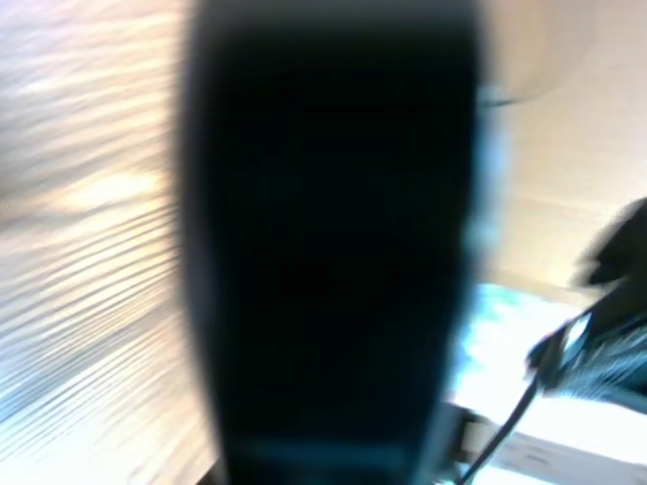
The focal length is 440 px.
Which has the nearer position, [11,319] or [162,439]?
[11,319]

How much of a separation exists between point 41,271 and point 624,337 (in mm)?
213

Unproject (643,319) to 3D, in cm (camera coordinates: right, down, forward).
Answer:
(11.6, 2.8, 16.3)

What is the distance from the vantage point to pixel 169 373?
238mm

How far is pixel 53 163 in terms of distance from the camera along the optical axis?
0.487 feet

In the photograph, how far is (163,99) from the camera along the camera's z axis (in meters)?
0.19

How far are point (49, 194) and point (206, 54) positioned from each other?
100 mm

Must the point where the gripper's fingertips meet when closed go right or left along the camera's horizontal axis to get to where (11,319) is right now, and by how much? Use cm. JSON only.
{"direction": "left", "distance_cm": 10.5}

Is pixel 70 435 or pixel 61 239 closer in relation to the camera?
pixel 61 239

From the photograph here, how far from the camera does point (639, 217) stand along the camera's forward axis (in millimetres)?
206

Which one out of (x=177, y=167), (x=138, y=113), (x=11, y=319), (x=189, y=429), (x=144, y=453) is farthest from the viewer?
(x=189, y=429)

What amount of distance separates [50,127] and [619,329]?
21.3 cm

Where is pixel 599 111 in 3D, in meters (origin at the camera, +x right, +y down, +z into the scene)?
(0.398, -0.191, 0.652)

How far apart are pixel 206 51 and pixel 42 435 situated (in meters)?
0.18

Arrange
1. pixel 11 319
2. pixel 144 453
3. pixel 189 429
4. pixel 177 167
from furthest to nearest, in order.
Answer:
1. pixel 189 429
2. pixel 144 453
3. pixel 177 167
4. pixel 11 319

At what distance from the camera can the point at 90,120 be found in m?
0.16

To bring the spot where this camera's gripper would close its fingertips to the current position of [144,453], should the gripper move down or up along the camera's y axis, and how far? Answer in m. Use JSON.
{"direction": "down", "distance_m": 0.083}

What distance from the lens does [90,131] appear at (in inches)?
6.26

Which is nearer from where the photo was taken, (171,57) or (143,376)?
(171,57)

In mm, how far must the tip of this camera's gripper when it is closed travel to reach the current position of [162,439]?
194

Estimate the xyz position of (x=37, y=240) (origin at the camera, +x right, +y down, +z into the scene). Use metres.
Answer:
(-0.102, -0.001, 0.150)

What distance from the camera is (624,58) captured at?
0.63 metres

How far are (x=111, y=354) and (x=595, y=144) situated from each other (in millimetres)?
710

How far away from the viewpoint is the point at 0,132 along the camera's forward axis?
0.13 meters

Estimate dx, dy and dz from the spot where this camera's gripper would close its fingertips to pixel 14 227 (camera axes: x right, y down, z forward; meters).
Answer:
(-0.098, -0.039, 0.046)

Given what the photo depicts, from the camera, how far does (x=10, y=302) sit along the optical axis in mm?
146
